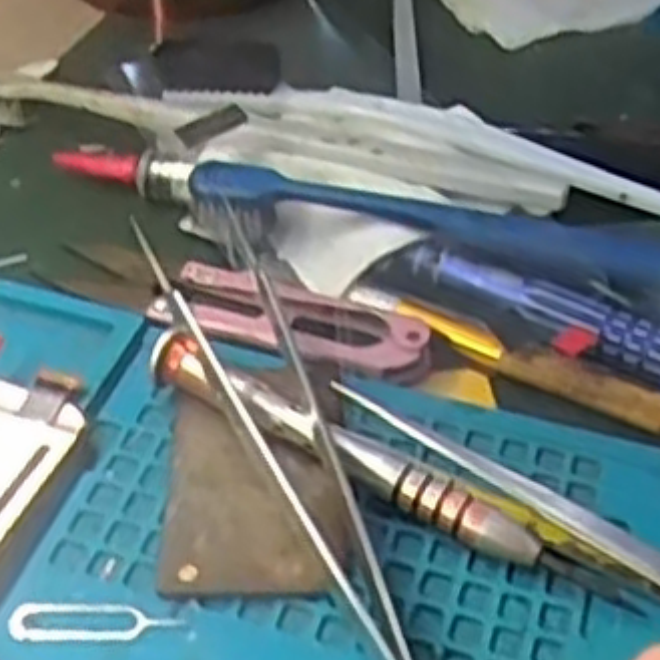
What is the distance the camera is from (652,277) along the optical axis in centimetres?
29.9

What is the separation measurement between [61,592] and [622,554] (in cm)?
11.0

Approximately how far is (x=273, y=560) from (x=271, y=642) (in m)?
0.017

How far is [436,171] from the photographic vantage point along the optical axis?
0.323 m

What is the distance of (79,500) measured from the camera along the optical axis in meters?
0.262

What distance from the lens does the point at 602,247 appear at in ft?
0.986

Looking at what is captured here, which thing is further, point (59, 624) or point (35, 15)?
point (35, 15)

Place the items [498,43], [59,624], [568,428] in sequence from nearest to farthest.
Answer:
[59,624], [568,428], [498,43]

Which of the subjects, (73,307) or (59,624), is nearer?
(59,624)

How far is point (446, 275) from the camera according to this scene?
0.308 m

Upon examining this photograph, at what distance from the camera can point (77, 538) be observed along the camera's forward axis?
0.837ft

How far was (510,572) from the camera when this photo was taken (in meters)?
0.249

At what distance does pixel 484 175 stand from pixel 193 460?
0.111 meters

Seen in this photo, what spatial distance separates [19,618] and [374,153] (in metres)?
0.153

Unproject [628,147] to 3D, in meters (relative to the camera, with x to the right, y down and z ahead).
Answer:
(0.088, -0.054, 0.355)

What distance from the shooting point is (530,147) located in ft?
1.134

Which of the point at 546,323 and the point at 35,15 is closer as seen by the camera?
the point at 546,323

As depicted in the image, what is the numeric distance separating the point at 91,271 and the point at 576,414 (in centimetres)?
12.8

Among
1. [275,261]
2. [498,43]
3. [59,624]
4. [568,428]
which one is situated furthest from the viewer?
[498,43]

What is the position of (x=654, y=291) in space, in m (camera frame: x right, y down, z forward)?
(0.079, -0.009, 0.298)

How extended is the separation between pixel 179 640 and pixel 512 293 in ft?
0.391

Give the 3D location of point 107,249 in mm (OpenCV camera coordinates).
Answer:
(-58, -21, 322)

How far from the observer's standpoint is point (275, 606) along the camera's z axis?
243 mm
